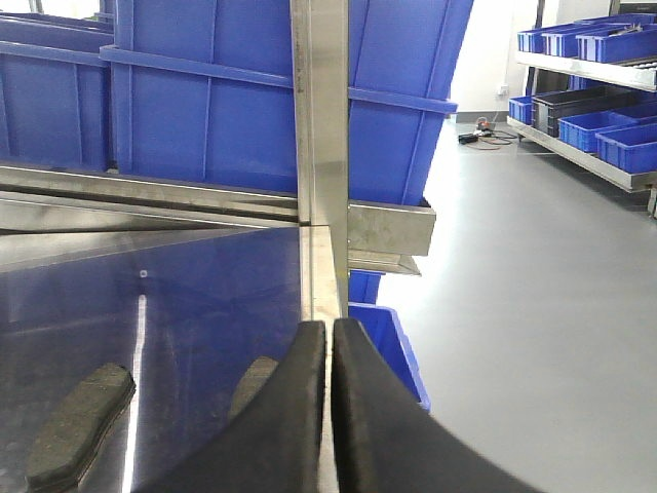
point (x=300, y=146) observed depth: 0.62 m
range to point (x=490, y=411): 1.52 m
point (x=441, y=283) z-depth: 2.26 m
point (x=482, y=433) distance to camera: 1.44 m
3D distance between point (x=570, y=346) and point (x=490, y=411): 0.50 m
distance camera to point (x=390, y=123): 0.70 m
